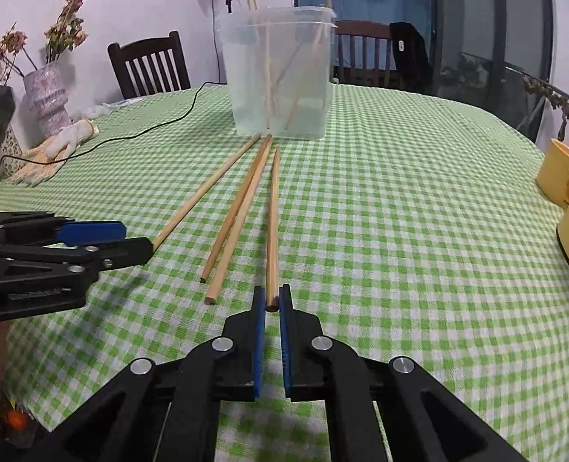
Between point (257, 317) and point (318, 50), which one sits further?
point (318, 50)

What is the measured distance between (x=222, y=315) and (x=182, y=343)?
0.03m

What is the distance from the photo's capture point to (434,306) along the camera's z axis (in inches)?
5.85

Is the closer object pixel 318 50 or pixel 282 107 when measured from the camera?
pixel 318 50

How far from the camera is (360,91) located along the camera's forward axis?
21.73 inches

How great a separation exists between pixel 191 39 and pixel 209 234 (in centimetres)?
168.7

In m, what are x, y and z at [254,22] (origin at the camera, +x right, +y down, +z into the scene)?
(-0.031, -0.242, 0.234)

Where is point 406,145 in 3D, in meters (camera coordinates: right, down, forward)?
(0.170, -0.116, 0.321)

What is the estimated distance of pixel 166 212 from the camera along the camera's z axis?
0.23m

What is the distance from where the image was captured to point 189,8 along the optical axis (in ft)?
3.70

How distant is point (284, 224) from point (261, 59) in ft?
0.70

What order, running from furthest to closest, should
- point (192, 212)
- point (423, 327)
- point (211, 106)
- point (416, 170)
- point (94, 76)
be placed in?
point (94, 76) → point (211, 106) → point (416, 170) → point (192, 212) → point (423, 327)

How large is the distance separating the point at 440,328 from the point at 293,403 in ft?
0.33

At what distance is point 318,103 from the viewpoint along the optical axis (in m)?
0.30

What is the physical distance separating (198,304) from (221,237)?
0.06m

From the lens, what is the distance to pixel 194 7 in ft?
3.85

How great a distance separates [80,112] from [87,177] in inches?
20.96

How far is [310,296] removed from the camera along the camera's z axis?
0.533 feet

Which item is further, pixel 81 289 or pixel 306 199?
pixel 306 199

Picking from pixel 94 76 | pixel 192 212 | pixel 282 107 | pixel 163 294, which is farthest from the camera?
pixel 94 76

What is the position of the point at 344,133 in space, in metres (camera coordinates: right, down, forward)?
(0.086, -0.137, 0.349)

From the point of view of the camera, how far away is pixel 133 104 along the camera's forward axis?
63.2 centimetres

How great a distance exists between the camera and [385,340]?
13.6cm
